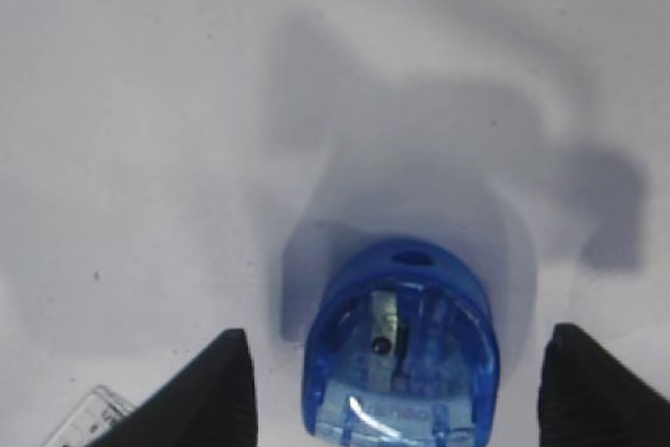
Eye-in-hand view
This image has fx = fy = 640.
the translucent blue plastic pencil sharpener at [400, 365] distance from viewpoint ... 12.0 centimeters
